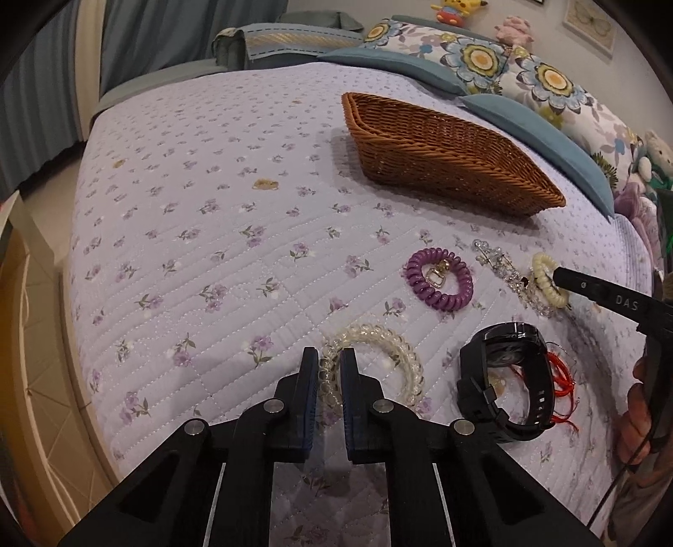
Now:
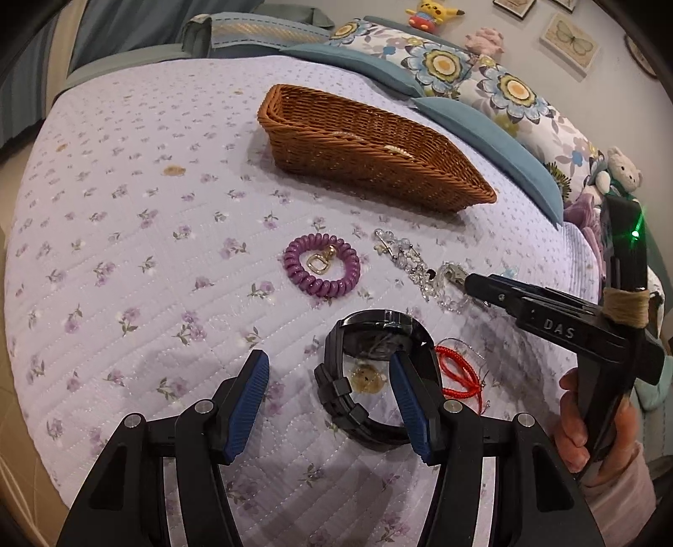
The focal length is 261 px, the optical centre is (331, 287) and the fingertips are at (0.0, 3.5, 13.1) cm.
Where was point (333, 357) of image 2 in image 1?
[479, 370]
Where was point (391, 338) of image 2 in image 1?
[520, 347]
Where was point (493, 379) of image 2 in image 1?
[580, 378]
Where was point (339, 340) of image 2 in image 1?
[483, 353]
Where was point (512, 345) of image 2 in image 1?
[590, 344]
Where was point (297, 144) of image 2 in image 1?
[393, 156]
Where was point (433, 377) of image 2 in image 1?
[546, 379]
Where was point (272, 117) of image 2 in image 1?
[366, 129]
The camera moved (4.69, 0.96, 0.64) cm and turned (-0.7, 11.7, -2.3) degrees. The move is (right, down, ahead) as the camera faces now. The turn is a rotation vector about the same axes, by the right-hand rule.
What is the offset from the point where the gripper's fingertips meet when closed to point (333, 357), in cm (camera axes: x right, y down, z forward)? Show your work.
Match in image 1: (479, 370)
Lens distortion: too large to triangulate
Depth ≈ 11.5 cm
Right of the camera = (x - centre x) * depth / focal length = (333 - 331) * 11.5 / 261 = 0.1 cm
Down from the camera = (y - centre y) * depth / focal length = (357 - 287) * 11.5 / 261 = 3.1 cm
From the fingertips = (right, down, depth) - fingertips = (0.1, 3.1, 11.5) - (0.0, 3.5, 13.1) = (0.1, -0.4, -1.6) cm
Between the fingers? yes
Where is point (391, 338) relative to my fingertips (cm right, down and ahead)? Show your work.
Match in image 1: (520, 347)
Lens distortion: too large to triangulate
Depth ≈ 12.8 cm
Right of the camera ≈ 3.1 cm
Down from the camera ≈ 2.6 cm
From the fingertips = (right, down, depth) - fingertips = (3.1, 2.6, 12.8) - (0.0, 3.5, 13.1) = (3.1, -0.9, -0.3) cm
Between the fingers? maybe
